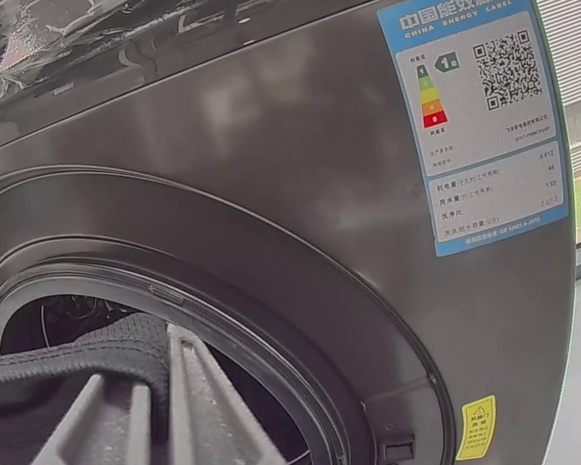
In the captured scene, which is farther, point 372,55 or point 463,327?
point 463,327

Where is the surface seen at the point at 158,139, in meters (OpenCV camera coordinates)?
(-0.063, -0.045, 0.172)

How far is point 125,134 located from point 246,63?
2.85 inches

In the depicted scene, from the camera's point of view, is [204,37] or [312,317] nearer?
[204,37]

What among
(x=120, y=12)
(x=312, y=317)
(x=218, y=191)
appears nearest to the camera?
(x=120, y=12)

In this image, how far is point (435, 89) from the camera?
0.501ft

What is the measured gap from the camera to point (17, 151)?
0.183m

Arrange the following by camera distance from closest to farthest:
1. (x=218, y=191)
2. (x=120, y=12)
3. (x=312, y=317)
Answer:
(x=120, y=12)
(x=218, y=191)
(x=312, y=317)

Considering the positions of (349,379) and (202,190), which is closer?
(202,190)

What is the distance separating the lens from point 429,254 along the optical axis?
0.183 metres

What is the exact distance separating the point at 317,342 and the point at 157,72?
167 mm

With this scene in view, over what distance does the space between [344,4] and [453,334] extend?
0.164 meters

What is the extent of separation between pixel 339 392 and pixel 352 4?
20.8cm

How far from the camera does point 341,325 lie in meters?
0.211

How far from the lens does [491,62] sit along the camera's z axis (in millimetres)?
147

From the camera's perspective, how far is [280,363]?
0.227 metres

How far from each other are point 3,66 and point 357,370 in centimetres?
26.9

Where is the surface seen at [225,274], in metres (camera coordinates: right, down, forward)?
(-0.035, 0.023, 0.209)

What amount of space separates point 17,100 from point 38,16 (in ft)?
0.175

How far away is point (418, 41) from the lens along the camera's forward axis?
5.72 inches

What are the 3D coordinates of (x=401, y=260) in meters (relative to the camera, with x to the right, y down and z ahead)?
(0.052, 0.014, 0.185)

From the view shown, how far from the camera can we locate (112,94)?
163 millimetres

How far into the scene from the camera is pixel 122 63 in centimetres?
15.4
